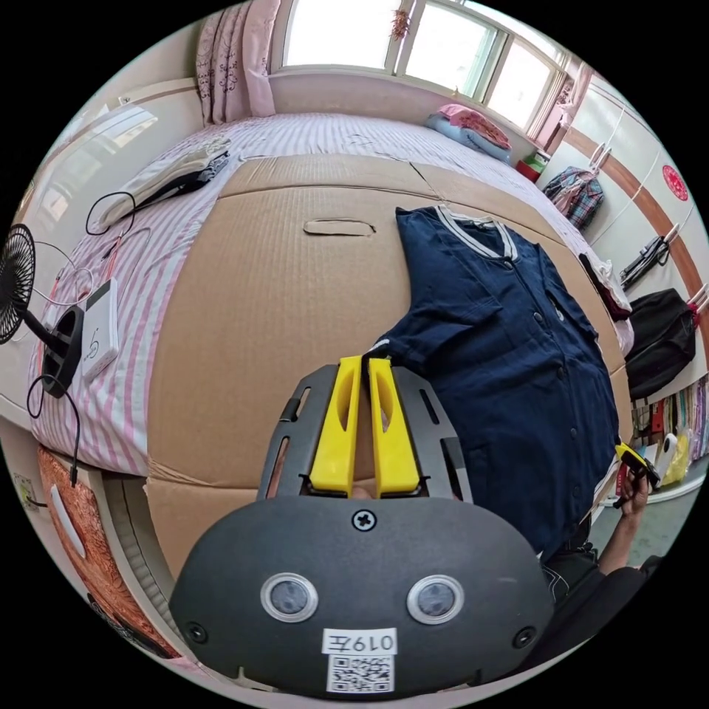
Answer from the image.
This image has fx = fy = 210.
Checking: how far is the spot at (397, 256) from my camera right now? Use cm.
35.1 centimeters.
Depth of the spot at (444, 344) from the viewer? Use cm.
26.4 centimeters.
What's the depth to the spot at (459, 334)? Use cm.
28.3 centimeters.
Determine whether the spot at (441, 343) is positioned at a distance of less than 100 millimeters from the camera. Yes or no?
No.
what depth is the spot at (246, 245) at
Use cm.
32.0 centimeters.
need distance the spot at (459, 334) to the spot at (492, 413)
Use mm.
124 millimeters.
